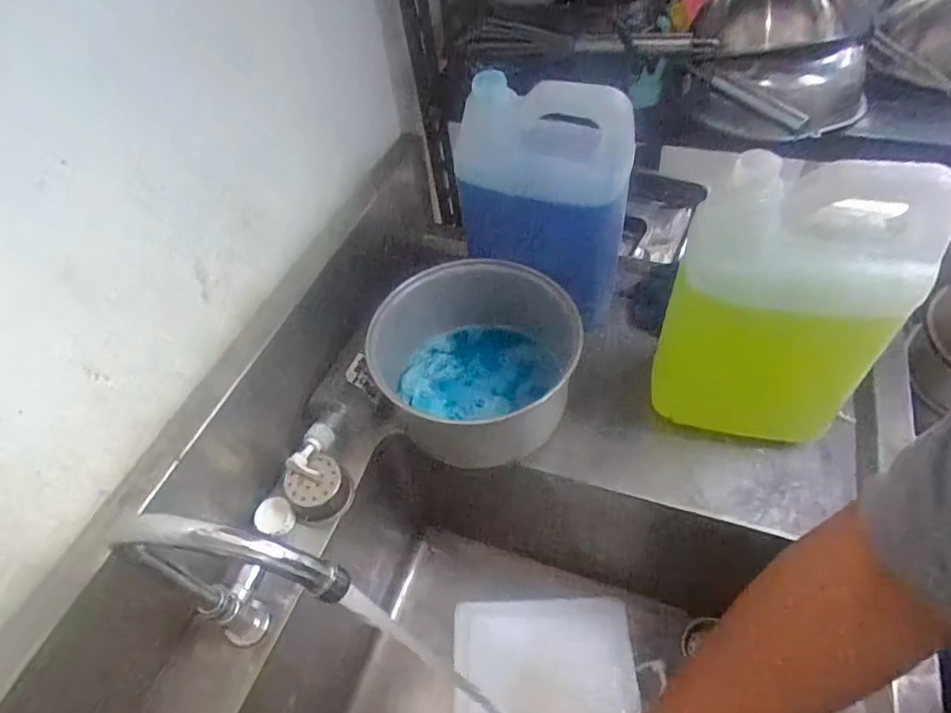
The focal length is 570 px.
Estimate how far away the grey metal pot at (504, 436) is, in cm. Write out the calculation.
Endpoints: (364, 357), (580, 357)
Physical span ≈ 24.8 cm
Span in pixels = 580 − 364 = 216 px
Distance = focal length × physical span / span in pixels = 570 × 24.8 / 216 = 65.4 cm
